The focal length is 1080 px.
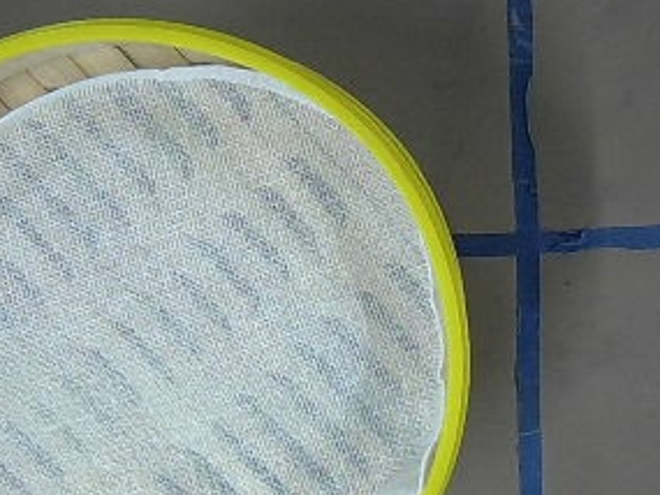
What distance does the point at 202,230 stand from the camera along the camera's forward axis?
1.250 ft

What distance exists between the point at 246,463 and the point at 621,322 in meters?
0.178

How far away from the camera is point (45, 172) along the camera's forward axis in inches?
14.85

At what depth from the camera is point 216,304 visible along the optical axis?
38.4 cm

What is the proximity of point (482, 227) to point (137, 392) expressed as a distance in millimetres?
163

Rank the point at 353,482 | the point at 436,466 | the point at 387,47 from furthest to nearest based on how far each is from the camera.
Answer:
the point at 387,47
the point at 353,482
the point at 436,466

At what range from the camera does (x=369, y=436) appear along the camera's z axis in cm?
37.8

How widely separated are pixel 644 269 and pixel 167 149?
0.691ft

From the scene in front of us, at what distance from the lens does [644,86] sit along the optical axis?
0.449 metres

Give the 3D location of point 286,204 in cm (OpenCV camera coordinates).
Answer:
(-1.5, -1.5, 37.6)

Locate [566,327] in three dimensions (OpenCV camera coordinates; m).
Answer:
(0.102, 0.034, 0.460)

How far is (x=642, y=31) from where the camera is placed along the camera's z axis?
1.465 ft

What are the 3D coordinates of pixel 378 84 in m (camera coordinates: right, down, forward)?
(0.021, -0.068, 0.456)

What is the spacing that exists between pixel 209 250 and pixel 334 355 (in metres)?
0.057

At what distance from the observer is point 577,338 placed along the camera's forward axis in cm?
46.0

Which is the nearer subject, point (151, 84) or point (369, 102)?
point (151, 84)

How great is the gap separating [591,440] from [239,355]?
174mm

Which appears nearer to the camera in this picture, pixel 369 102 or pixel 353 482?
pixel 353 482

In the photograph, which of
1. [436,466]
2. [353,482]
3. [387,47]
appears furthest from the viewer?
[387,47]

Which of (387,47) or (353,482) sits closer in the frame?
(353,482)

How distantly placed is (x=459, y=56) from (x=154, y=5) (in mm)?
128

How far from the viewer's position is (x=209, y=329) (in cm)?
38.5

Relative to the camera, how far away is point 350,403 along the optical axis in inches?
14.93
